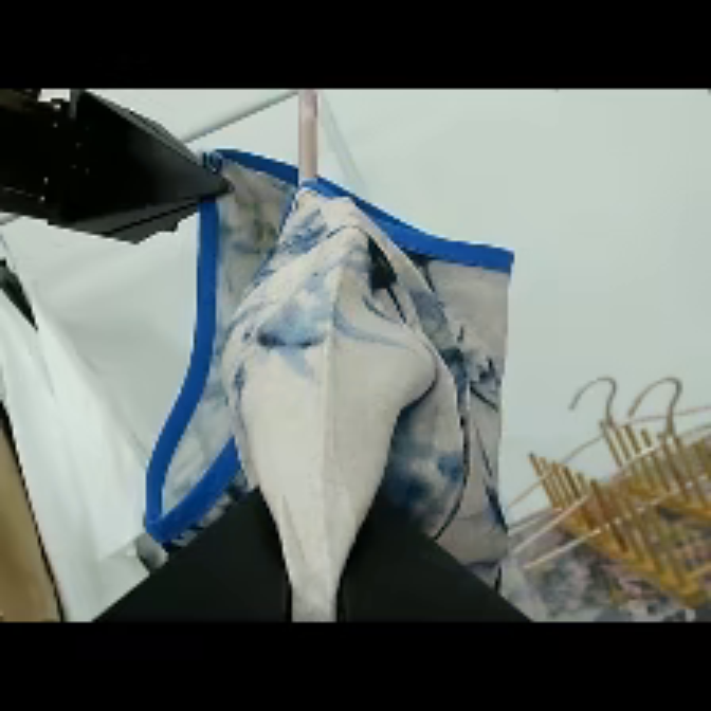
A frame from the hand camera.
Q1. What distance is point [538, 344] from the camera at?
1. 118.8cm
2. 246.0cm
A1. 1

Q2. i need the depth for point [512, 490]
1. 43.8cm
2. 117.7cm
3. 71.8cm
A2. 2

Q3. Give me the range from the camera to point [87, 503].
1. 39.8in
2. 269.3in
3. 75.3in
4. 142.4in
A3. 1

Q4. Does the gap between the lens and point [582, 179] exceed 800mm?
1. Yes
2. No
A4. 1

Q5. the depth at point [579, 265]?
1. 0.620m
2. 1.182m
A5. 2

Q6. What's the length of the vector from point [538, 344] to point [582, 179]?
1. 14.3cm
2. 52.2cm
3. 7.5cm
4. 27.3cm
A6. 4

